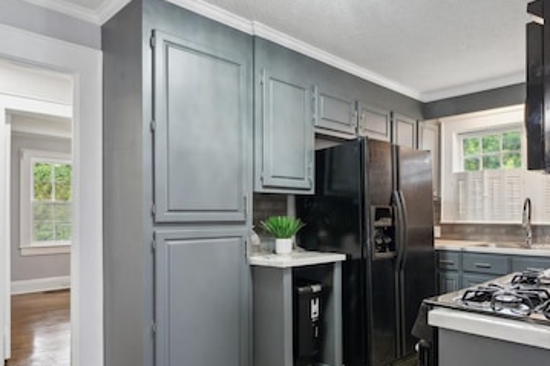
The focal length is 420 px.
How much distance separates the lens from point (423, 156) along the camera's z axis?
3.34 metres

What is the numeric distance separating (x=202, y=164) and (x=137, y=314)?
3.05 feet

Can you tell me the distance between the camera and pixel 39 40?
2.81m

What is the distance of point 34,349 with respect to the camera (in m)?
4.21

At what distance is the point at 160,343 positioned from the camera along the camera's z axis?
242 cm

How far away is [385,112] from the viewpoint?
391cm

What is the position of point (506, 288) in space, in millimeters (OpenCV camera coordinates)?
(810, 367, 1313)

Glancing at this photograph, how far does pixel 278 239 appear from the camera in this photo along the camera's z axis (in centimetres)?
296

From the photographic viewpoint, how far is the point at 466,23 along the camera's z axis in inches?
108

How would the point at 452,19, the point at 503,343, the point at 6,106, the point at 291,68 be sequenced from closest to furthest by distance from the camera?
the point at 503,343, the point at 452,19, the point at 291,68, the point at 6,106

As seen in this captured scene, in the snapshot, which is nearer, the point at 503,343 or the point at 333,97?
the point at 503,343

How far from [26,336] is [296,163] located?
11.5 ft

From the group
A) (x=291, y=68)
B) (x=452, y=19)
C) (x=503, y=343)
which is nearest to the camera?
(x=503, y=343)

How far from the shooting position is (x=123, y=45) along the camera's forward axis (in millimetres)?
2763

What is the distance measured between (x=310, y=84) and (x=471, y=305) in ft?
8.02

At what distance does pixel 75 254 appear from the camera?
278 cm

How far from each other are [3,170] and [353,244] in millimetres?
2809

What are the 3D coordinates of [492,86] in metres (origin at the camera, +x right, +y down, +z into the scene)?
(2.09, -0.93, 3.81)

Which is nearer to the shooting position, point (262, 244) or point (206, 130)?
point (206, 130)

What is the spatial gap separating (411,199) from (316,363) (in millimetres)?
1438

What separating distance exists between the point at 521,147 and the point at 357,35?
6.64 feet

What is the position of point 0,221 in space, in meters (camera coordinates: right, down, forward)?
(-2.08, 0.34, 3.79)
